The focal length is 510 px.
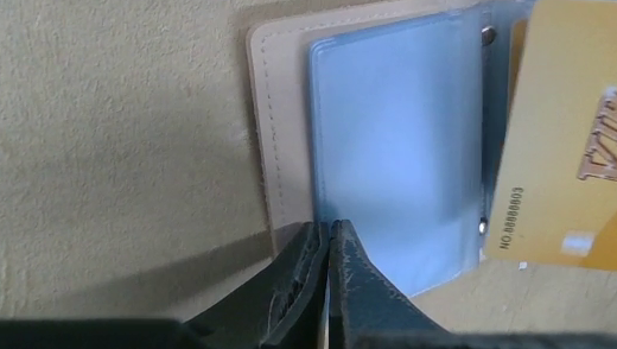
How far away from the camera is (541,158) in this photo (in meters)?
0.135

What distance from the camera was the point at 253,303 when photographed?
87 millimetres

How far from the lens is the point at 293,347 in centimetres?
7.2

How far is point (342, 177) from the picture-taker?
147mm

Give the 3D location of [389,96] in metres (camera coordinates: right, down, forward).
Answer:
(0.024, -0.022, 0.145)

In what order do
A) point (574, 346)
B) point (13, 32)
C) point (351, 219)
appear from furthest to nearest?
point (351, 219), point (13, 32), point (574, 346)

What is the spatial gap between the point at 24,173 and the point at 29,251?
19 mm

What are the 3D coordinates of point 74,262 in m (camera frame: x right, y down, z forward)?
(-0.055, 0.021, 0.127)

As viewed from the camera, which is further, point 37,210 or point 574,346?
point 37,210

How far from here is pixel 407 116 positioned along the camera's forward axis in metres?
0.150

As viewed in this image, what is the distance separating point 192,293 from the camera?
145 millimetres

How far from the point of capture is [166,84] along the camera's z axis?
122 mm

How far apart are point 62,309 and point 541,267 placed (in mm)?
188

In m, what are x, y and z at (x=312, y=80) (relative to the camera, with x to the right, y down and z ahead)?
(0.001, -0.025, 0.134)

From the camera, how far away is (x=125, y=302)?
137 millimetres

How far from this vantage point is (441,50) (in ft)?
0.481

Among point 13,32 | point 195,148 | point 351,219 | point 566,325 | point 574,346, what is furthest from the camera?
point 566,325

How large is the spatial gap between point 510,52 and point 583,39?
0.130 feet

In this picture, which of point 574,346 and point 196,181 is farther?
point 196,181

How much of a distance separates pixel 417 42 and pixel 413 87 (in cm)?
1.3

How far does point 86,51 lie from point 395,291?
0.082 metres

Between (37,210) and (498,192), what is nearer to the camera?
(37,210)
